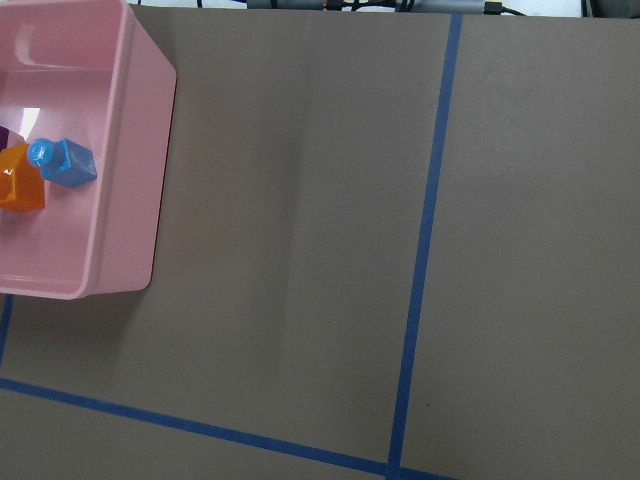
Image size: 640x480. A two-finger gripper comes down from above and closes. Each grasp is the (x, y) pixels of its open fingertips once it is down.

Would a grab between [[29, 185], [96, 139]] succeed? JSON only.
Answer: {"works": true}

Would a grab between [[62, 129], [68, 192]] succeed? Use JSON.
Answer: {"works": true}

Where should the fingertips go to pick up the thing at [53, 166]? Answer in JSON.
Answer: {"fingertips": [[48, 192], [75, 131]]}

